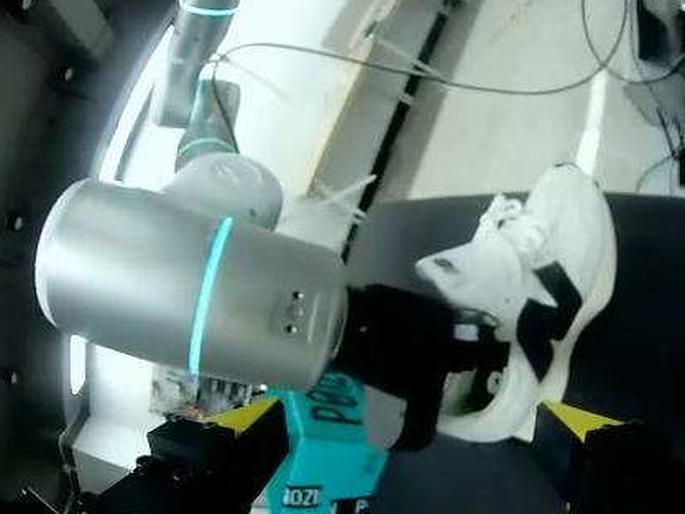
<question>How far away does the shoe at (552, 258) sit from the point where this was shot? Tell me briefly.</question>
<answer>The shoe at (552, 258) has a depth from the camera of 0.256 meters.</answer>
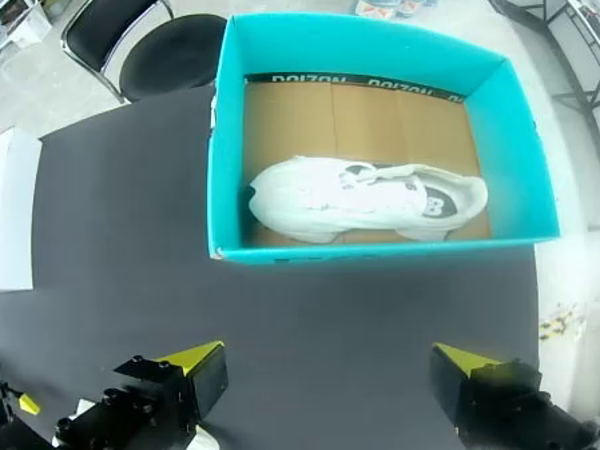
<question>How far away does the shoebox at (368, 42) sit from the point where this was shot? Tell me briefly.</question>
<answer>The shoebox at (368, 42) has a depth from the camera of 0.315 meters.</answer>
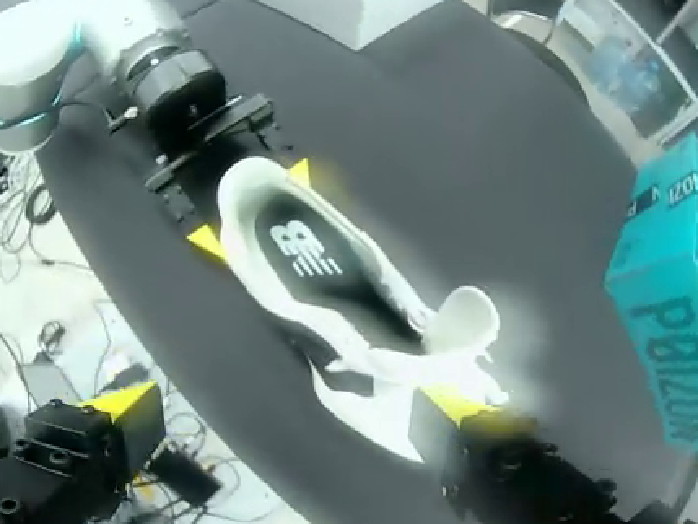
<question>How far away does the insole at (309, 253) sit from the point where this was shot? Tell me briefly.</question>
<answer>The insole at (309, 253) has a depth from the camera of 0.261 meters.</answer>
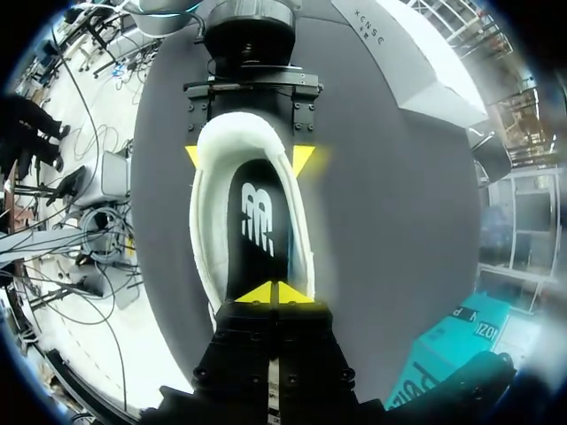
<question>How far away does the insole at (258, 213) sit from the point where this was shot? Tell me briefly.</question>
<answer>The insole at (258, 213) has a depth from the camera of 0.151 meters.</answer>
